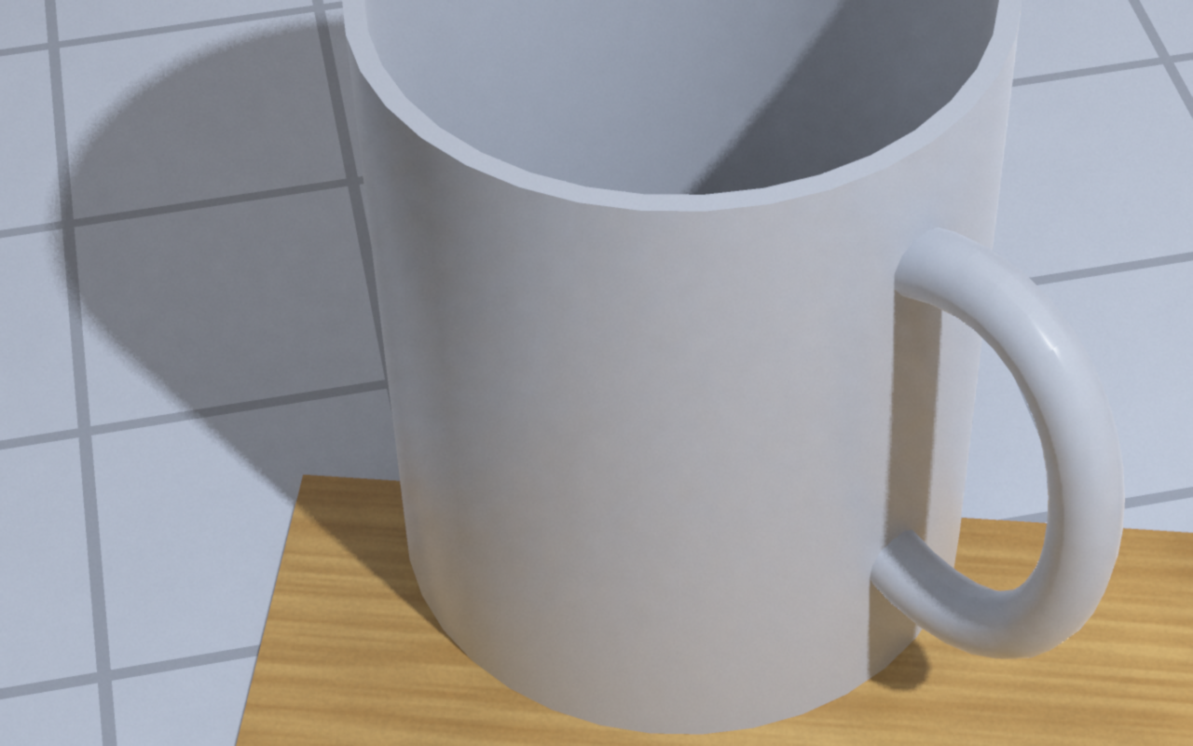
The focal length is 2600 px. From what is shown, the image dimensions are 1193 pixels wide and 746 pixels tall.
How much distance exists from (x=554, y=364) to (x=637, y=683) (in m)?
0.068

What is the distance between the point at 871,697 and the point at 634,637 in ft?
0.144

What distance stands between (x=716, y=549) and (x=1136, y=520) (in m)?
0.094

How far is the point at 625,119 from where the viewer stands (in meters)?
0.425

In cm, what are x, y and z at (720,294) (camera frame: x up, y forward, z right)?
(1.0, 33.1, 1.6)

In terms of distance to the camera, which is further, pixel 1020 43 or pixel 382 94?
pixel 1020 43

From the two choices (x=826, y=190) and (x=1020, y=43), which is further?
(x=1020, y=43)

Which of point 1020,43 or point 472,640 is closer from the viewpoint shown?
point 472,640

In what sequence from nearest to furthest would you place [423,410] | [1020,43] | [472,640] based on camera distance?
[423,410]
[472,640]
[1020,43]

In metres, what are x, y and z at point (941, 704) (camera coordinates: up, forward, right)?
(-0.051, 0.403, 0.054)

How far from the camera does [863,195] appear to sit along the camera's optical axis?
326 mm

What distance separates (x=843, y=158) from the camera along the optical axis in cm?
42.0

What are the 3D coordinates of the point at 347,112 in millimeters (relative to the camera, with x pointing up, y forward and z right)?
(51, 504, -48)

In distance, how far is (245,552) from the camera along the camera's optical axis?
428mm

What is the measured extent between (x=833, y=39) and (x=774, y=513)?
83 mm

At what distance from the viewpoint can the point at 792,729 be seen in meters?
0.400

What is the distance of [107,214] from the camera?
486mm

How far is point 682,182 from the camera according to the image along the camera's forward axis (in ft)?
1.431

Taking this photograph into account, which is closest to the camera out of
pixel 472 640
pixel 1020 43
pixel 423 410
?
pixel 423 410

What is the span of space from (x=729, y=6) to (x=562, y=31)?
0.026 meters

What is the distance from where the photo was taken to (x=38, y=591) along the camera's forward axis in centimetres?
42.4

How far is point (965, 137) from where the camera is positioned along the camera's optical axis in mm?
335

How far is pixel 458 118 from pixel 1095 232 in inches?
5.29
